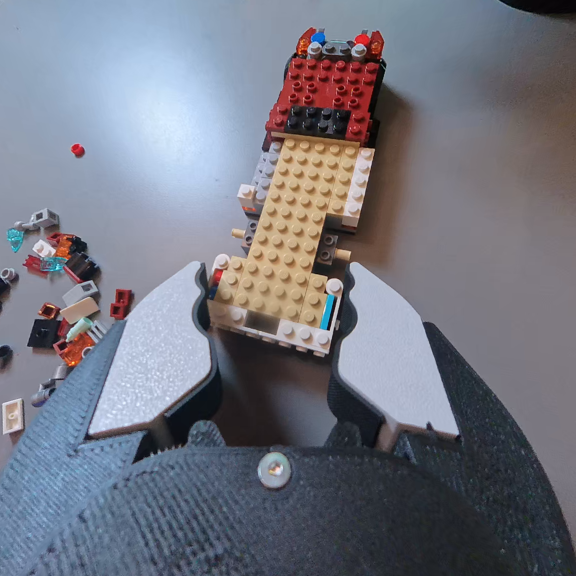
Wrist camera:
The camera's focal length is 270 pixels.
Of pixel (227, 481) and pixel (46, 373), the one farther from the camera is pixel (46, 373).
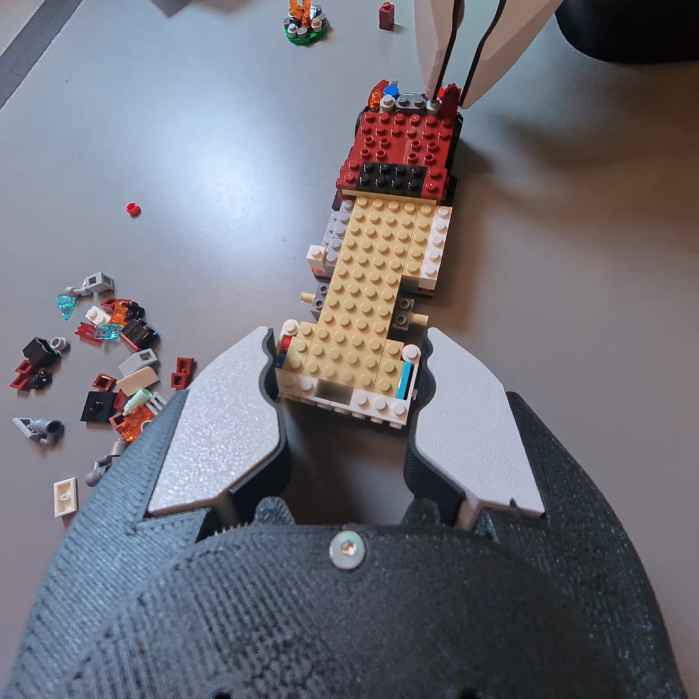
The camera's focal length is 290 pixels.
Of pixel (684, 232) and pixel (399, 394), the one farther from the camera is pixel (684, 232).
